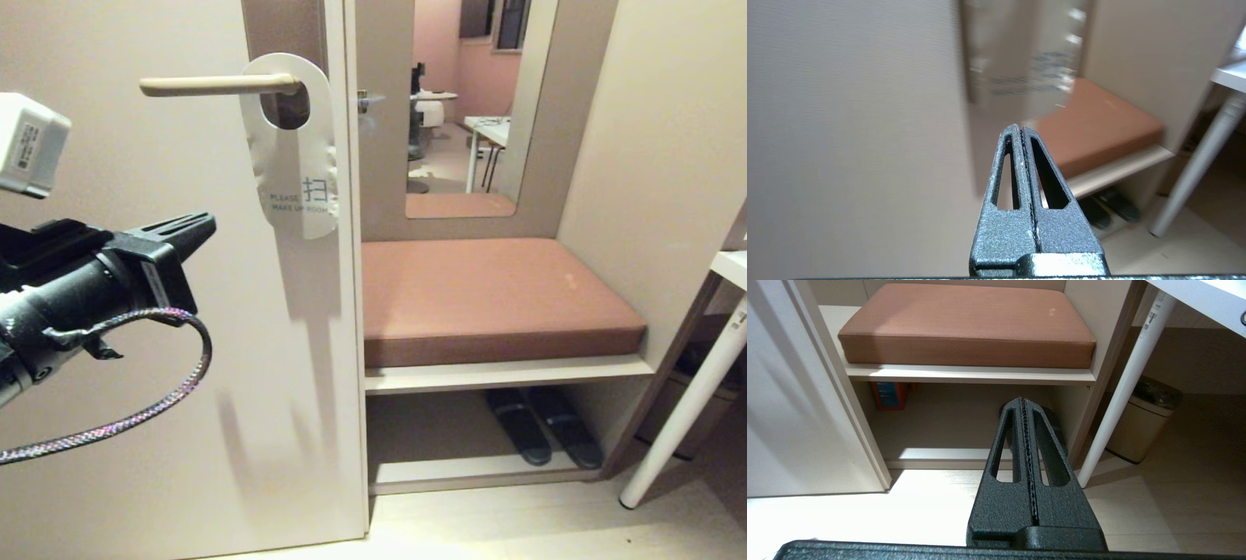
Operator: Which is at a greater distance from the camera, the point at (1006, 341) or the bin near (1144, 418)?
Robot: The bin near (1144, 418)
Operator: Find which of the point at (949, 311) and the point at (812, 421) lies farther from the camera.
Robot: The point at (949, 311)
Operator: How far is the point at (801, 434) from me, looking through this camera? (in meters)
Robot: Around 0.66 meters
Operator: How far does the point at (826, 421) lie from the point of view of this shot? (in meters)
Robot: Around 0.64 meters
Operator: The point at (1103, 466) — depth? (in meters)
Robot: Around 0.99 meters
